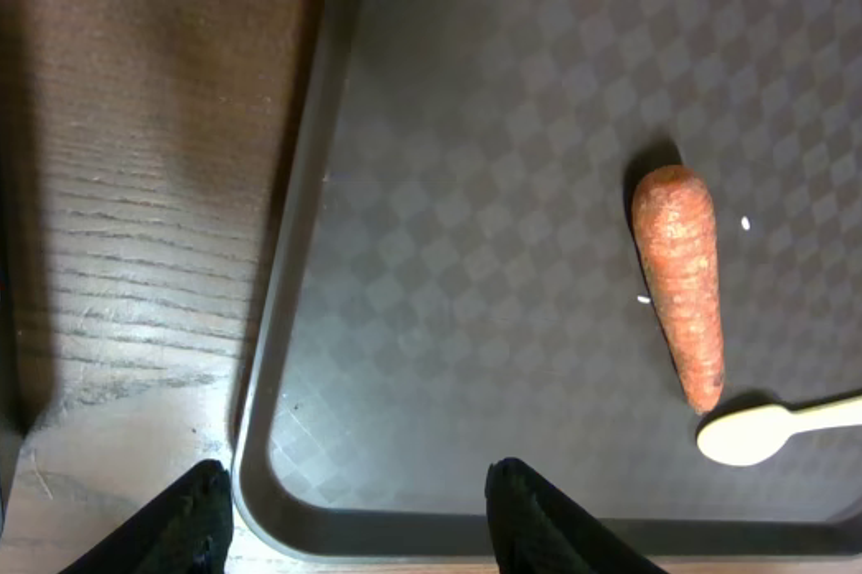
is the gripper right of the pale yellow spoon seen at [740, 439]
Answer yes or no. No.
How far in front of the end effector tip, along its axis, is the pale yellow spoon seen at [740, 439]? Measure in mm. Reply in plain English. The approach-axis offset between the TCP and the pale yellow spoon seen at [740, 439] is 138 mm.
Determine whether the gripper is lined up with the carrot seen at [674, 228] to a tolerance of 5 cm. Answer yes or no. No.
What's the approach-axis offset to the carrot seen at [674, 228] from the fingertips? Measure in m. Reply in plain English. Moving straight along its axis, the tool tip reaches the level of the carrot seen at [674, 228] after 0.112 m.
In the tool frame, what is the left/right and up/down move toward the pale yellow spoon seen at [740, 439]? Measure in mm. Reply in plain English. To center the pale yellow spoon seen at [740, 439] on the tool axis, the gripper moves 195 mm to the right and 109 mm down.
